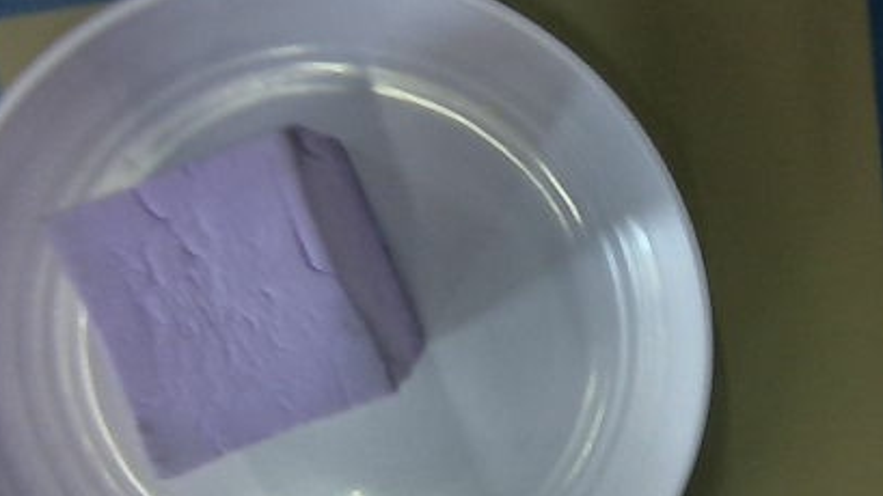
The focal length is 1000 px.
Could a parallel gripper set to 4cm close around the purple block at (251, 311)?
Answer:
no
depth from camera for the purple block at (251, 311)
[cm] A rough figure will do.
Answer:
21cm
